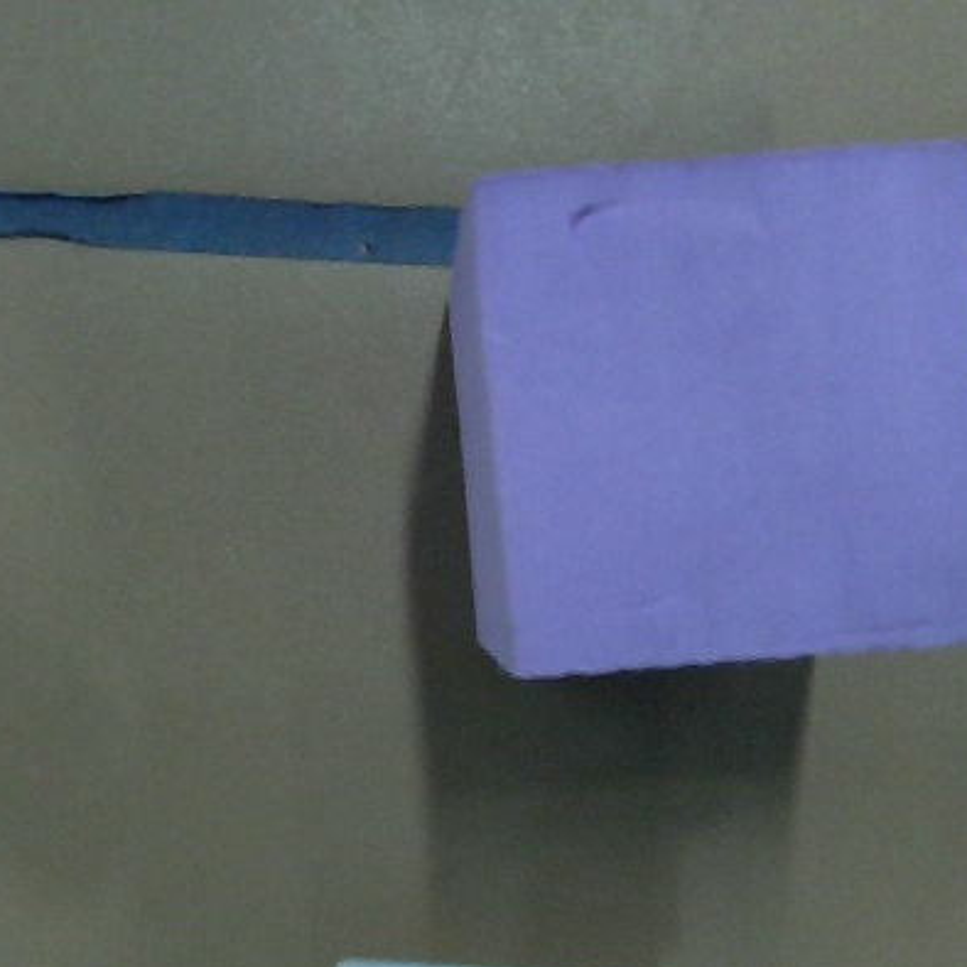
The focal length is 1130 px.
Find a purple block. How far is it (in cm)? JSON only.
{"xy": [727, 406], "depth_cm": 13.3}
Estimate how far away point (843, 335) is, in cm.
13.3
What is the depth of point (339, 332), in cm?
19.2
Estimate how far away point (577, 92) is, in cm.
19.2
